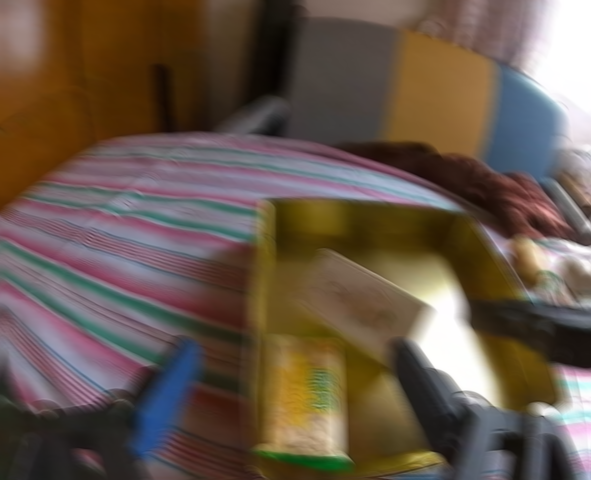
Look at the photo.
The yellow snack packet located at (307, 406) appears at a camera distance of 17.3 centimetres.
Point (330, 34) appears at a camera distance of 82.5 centimetres.
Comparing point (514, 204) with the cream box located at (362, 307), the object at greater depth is point (514, 204).
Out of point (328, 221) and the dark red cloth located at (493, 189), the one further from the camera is the dark red cloth located at (493, 189).
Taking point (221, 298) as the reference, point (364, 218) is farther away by 6.9 centimetres.
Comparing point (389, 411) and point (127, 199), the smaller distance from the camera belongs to point (389, 411).
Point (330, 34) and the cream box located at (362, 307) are 101.5 centimetres apart.
